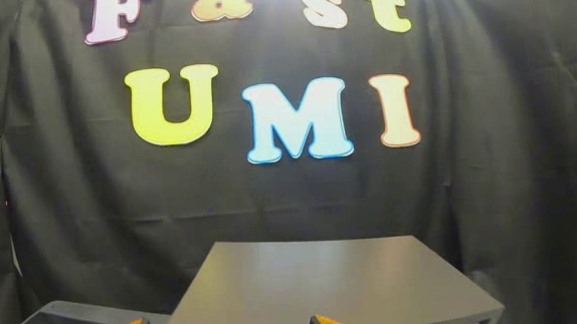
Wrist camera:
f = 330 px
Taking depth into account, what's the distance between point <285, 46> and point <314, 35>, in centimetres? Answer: approx. 12.2 cm
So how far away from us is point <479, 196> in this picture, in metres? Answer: approx. 0.992 m
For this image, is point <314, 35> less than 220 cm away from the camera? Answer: yes
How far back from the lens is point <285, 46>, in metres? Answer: approx. 1.130 m
